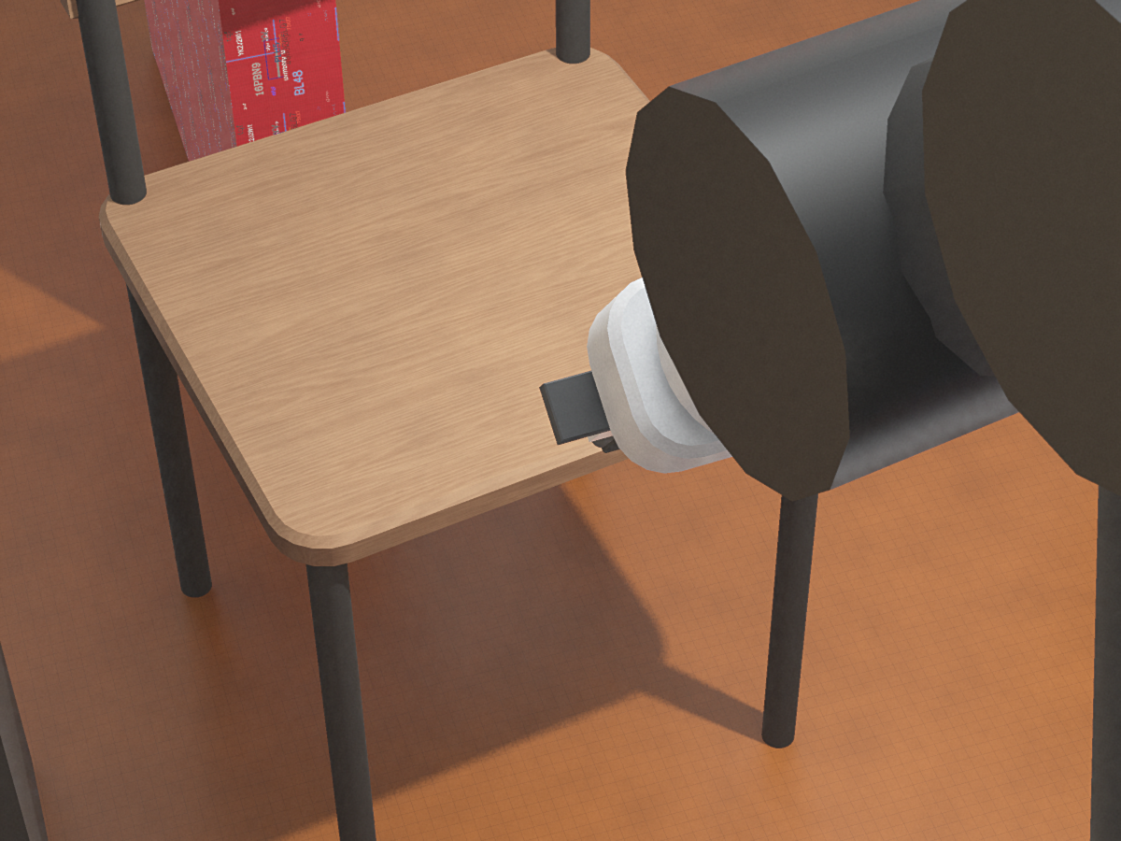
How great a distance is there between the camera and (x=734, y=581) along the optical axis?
2.219 metres

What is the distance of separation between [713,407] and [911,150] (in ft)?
0.319

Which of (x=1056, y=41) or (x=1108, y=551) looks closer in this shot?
(x=1056, y=41)

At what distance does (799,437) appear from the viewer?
536 millimetres

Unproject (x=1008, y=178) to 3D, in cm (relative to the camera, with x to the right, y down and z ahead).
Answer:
(7.8, -4.2, 43.4)

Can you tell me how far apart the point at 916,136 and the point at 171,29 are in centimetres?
206.2

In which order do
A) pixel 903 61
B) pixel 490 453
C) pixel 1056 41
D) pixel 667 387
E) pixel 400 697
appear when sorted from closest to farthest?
1. pixel 1056 41
2. pixel 903 61
3. pixel 667 387
4. pixel 490 453
5. pixel 400 697

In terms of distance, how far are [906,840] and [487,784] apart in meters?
0.348

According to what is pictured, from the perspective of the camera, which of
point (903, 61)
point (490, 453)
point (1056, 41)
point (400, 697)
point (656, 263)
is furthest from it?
point (400, 697)

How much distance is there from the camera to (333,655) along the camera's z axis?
5.678 ft

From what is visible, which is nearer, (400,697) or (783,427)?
(783,427)

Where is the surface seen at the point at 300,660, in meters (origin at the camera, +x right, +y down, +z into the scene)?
(-0.227, 0.209, 2.160)

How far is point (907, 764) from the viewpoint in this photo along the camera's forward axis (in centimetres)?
207.7

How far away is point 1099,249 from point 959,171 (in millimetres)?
41

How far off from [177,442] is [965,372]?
1604 millimetres

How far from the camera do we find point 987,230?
0.446 meters

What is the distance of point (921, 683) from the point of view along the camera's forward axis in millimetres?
2137

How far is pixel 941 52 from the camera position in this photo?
17.31 inches

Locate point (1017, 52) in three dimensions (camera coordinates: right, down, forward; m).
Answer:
(0.077, -0.062, 0.417)

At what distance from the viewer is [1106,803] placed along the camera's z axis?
0.518 metres

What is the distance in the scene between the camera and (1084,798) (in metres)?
2.052
